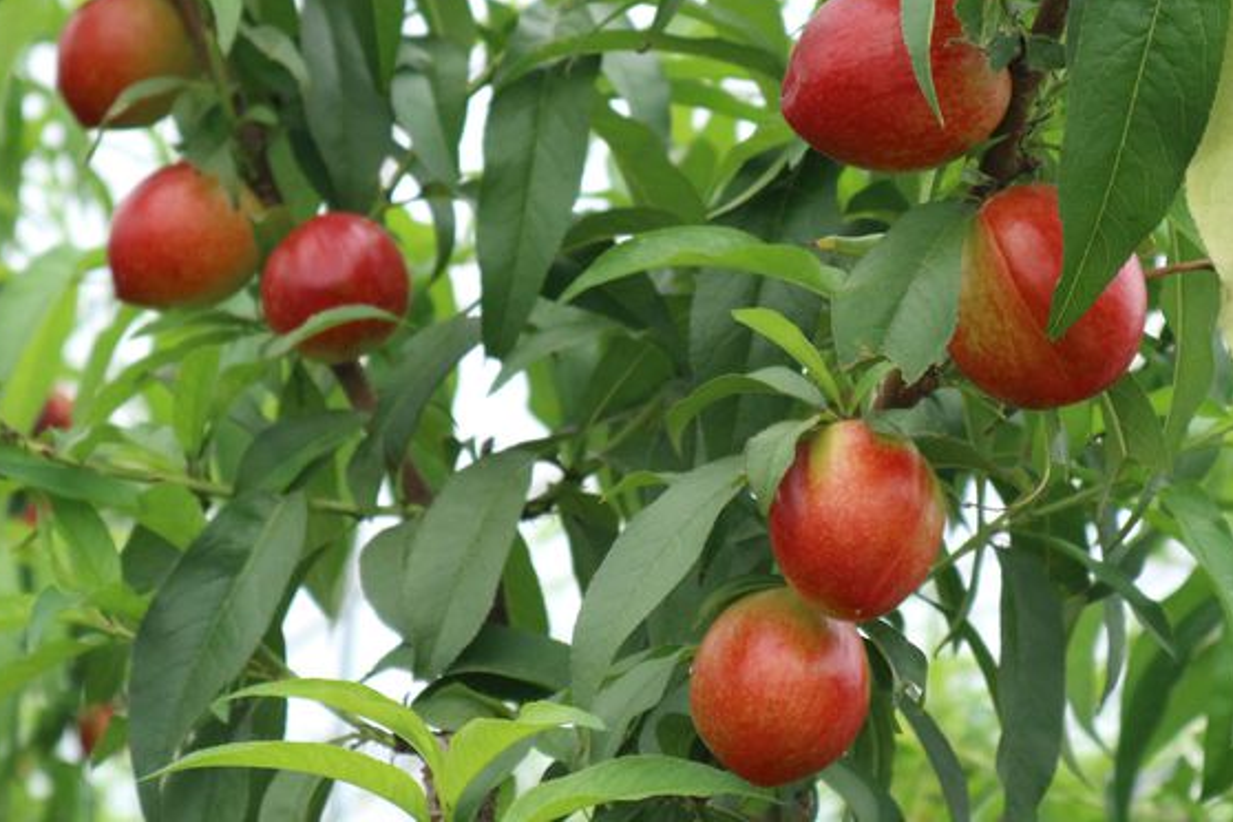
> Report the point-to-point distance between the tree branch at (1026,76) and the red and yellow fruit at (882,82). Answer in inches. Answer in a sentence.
It comes to 2 in.
